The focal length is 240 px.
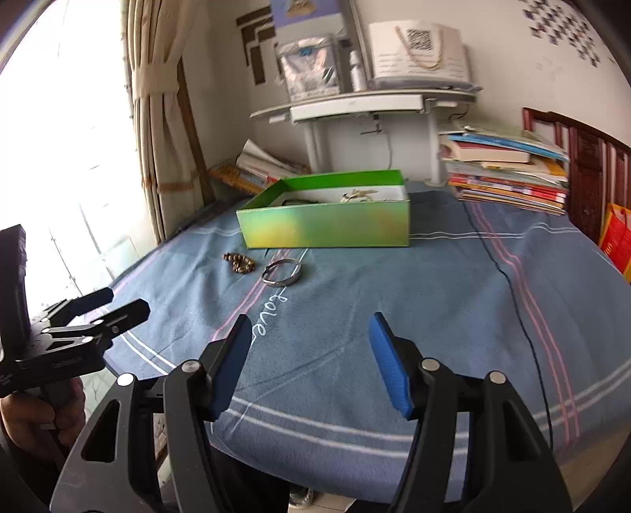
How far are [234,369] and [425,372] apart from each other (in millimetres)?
70

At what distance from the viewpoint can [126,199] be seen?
1.721 ft

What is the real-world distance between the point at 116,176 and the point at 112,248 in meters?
0.201

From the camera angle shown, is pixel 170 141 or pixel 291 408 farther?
pixel 170 141

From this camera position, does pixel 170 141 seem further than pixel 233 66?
No

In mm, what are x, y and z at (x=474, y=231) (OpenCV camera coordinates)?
(277, -43, 347)

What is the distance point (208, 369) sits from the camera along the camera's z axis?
0.236ft

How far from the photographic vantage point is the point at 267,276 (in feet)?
1.133

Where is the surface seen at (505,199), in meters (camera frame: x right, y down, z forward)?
(0.421, -0.124, 0.394)

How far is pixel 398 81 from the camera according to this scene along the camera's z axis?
0.364 meters

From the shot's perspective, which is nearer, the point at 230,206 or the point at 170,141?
the point at 170,141

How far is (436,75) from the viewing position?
0.397 meters

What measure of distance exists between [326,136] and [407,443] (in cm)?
75.1

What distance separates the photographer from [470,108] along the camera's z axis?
477 millimetres

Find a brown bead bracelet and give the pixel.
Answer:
(238, 262)

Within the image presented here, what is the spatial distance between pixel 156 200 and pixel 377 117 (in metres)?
0.626

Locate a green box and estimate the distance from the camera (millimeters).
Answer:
(327, 225), 359 millimeters

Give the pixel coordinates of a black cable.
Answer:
(509,283)

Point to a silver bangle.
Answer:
(282, 272)

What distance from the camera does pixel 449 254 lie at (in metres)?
0.311

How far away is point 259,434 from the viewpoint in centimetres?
15.1
